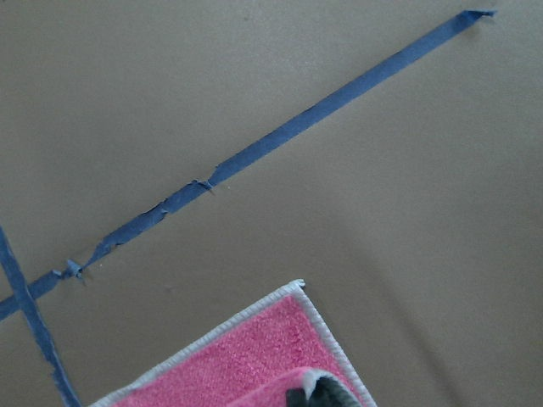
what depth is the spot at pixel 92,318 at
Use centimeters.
The spot at pixel 92,318 sits about 23.0 centimeters away.
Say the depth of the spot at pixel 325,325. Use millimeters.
Looks like 212 millimeters.
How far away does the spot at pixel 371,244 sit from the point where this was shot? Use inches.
Around 8.5 inches.
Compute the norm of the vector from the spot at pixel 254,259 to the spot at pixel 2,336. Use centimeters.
Straight line: 16.0 centimeters.
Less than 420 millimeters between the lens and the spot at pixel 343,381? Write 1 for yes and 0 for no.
1
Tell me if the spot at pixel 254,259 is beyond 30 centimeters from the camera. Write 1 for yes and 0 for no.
0
